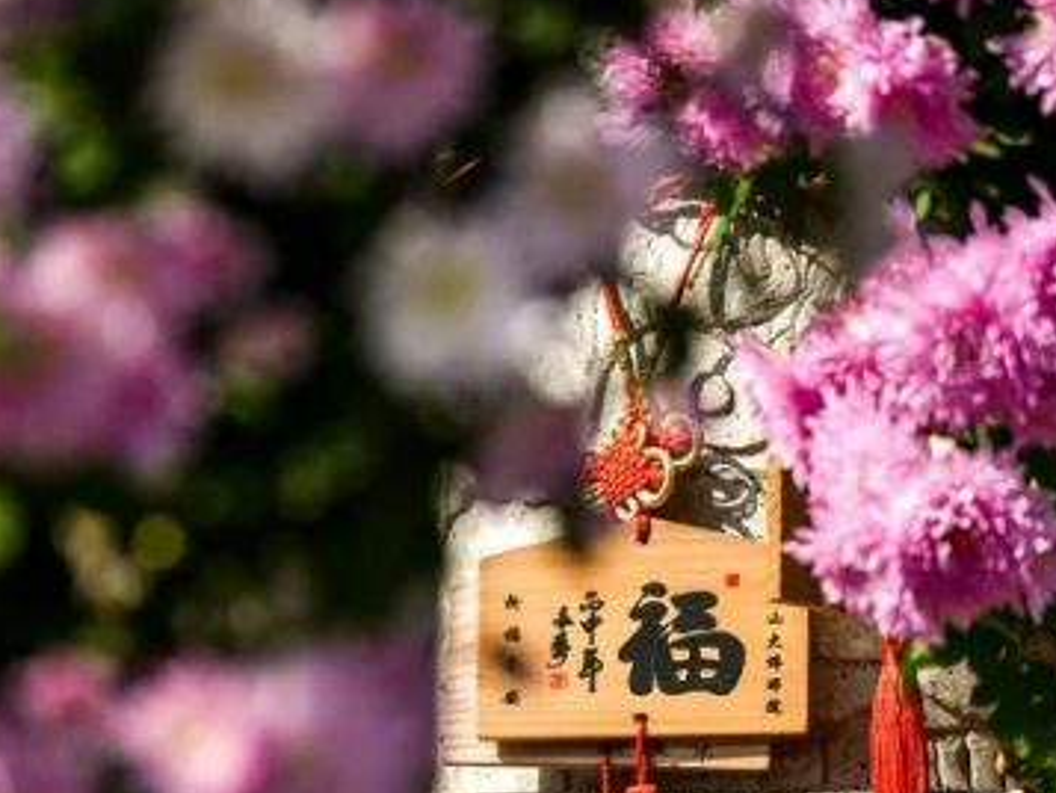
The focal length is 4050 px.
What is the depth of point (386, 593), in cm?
91.1
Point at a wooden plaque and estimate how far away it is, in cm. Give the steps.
Position in the image: (640, 640)
Edges: (480, 640), (806, 640)
Apparent size = 806 − 480 = 326 px
Real size ≈ 13.8 cm
Depth = focal length × real size / apparent size = 4050 × 13.8 / 326 = 171.4 cm
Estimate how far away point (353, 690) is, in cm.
88.5
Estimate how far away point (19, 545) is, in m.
0.89
